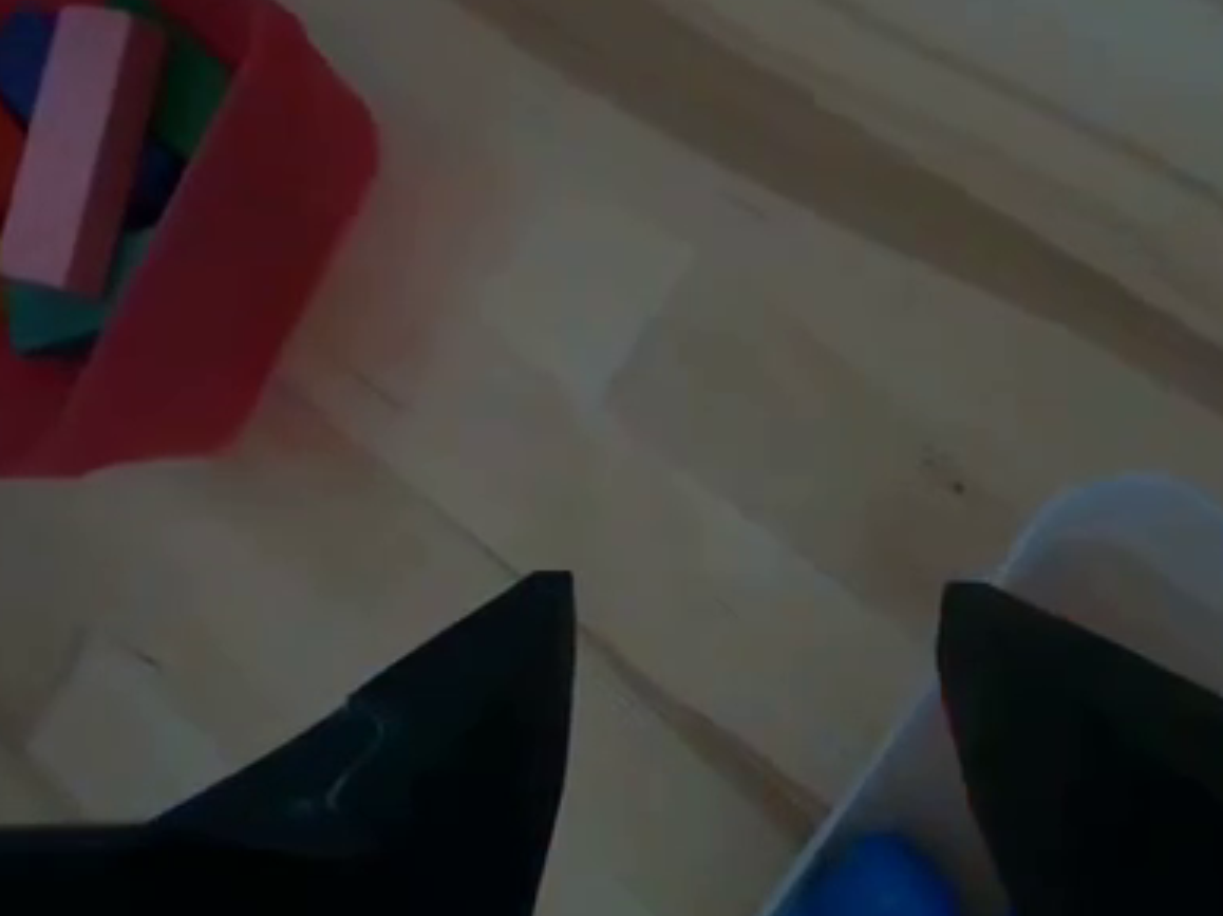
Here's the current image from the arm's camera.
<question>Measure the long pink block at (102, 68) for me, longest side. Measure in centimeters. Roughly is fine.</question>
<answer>close to 7 centimeters</answer>
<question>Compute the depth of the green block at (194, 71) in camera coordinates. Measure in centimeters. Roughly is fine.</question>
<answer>It's 28 centimeters away.</answer>
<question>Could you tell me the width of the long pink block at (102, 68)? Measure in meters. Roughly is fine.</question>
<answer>Probably around 0.03 meters.</answer>
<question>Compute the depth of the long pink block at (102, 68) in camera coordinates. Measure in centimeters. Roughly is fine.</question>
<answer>About 27 centimeters.</answer>
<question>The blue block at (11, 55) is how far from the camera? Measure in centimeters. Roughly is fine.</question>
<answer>Depth: 29 centimeters.</answer>
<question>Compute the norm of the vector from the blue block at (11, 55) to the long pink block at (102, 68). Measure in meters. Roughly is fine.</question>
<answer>~0.05 meters</answer>
